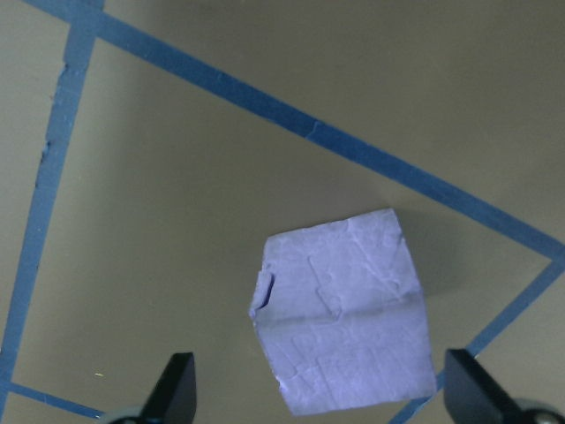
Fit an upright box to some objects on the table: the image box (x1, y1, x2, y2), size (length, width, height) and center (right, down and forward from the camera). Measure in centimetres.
- white crumpled paper: [249, 209, 436, 415], [6.1, 5.4, 6.0], [2.7, 4.0, 17.9] cm

